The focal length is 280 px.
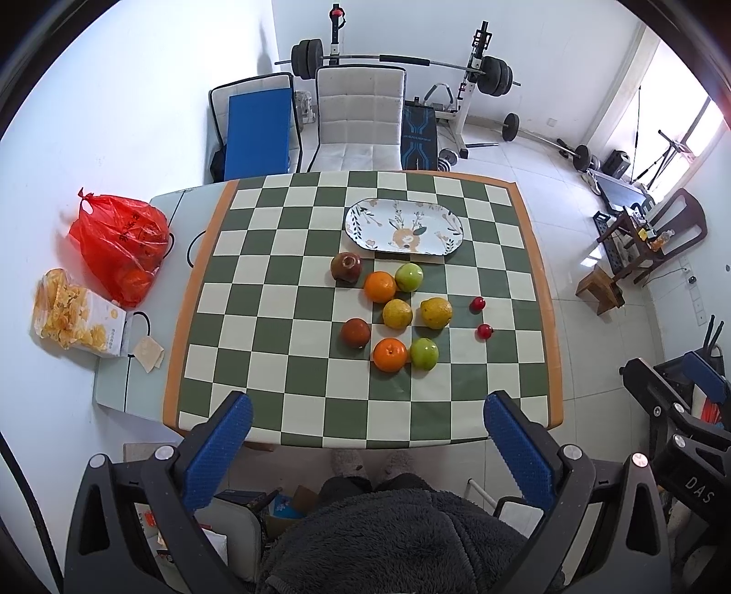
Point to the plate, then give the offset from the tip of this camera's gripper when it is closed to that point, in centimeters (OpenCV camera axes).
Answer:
[403,225], offset (8.7, -23.8, 51.7)

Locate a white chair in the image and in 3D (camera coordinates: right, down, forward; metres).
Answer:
(359, 119), at (-0.039, -0.905, 1.107)

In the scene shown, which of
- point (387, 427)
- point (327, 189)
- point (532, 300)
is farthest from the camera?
point (327, 189)

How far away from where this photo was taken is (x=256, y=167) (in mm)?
1045

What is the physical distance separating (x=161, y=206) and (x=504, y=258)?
1042 millimetres

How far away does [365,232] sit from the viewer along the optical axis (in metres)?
0.64

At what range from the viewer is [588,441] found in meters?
1.10

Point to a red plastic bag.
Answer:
(121, 242)

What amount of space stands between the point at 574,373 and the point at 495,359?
1.19 m

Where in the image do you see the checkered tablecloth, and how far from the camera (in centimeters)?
(256, 283), 58.9 centimeters

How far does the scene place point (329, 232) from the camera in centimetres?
64.4

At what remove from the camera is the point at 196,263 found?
605 millimetres

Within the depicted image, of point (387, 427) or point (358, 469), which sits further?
point (358, 469)

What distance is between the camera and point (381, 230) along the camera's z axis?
0.64 m

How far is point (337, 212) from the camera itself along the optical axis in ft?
2.19

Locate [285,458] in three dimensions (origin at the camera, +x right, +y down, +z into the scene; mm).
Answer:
(-360, 653, 1077)

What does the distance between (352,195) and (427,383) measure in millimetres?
498

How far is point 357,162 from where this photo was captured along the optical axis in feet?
3.84

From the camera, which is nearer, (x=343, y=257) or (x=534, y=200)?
(x=343, y=257)

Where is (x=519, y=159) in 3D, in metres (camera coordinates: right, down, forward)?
(1.335, -1.325, 1.932)

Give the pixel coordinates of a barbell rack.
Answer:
(402, 60)

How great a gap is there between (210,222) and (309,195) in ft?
0.94

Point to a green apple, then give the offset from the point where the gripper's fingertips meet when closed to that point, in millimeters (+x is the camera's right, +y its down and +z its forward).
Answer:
(409, 277), offset (84, -101, 418)
